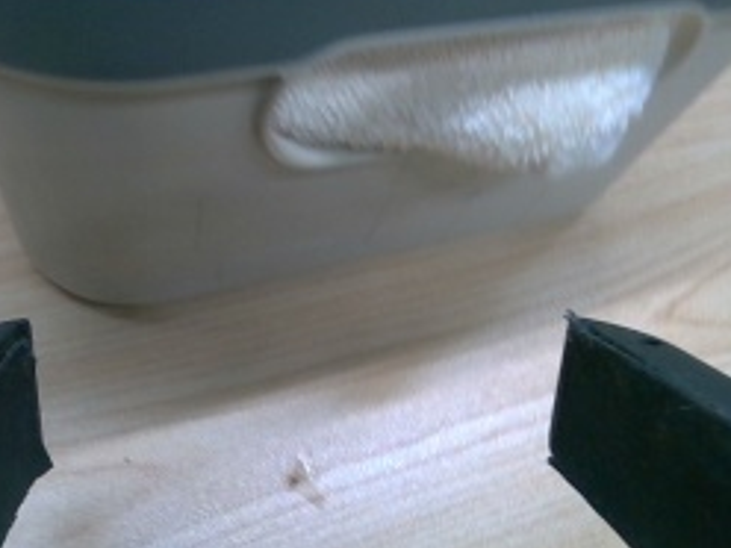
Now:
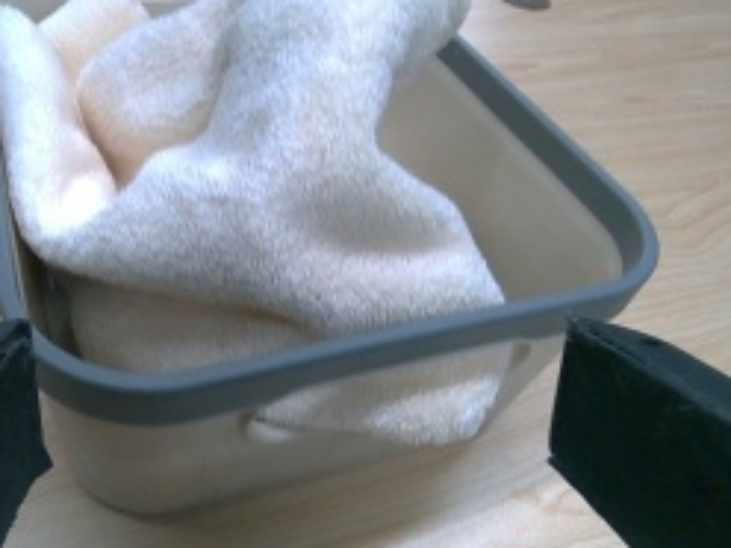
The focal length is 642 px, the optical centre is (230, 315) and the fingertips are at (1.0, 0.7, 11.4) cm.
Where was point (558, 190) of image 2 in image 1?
out of view
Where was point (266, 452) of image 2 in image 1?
[292, 197]
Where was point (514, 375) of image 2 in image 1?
[669, 83]
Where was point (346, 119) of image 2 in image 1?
out of view
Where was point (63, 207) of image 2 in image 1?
out of view
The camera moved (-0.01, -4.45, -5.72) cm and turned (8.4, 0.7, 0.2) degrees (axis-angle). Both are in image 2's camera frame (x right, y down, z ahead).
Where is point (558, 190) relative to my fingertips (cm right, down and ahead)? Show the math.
Match in image 1: out of view, so can't triangulate
Depth ~ 22.2 cm
Right of the camera = (x - centre x) * depth / focal length = (558 - 230) * 22.2 / 642 = 11.3 cm
Down from the camera = (y - centre y) * depth / focal length = (190 - 315) * 22.2 / 642 = -4.3 cm
Offset = (right, down, depth) - fingertips = (11.3, -4.3, 22.2) - (1.0, 0.7, 11.4) = (10.3, -5.0, 10.8) cm
Between the fingers? no
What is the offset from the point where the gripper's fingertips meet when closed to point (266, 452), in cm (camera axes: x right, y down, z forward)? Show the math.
Match in image 1: (292, 197)
Lens distortion: small
With the camera's turn undone = (292, 197) rotated by (-8.4, -0.7, -0.2) degrees = (283, 292)
Parallax in y = 292 - 452 = -160 px
Pixels from centre = 292 - 315 = -23 px
Depth = (focal length * move down - pixels from centre * move ahead) / parallax = (642 * (-4.45) - (-23) * (-5.72)) / (-160) = (-2856.9 - 131.56) / (-160) = -2988.46 / (-160) = 18.7 cm
Right of the camera = (x - centre x) * depth / focal length = (266 - 230) * 18.7 / 642 = 1.0 cm
Down from the camera = (y - centre y) * depth / focal length = (452 - 315) * 18.7 / 642 = 4.0 cm
Offset = (right, down, depth) - fingertips = (1.0, 4.0, 18.7) - (1.0, 0.7, 11.4) = (0.0, 3.3, 7.3) cm
Between the fingers? no
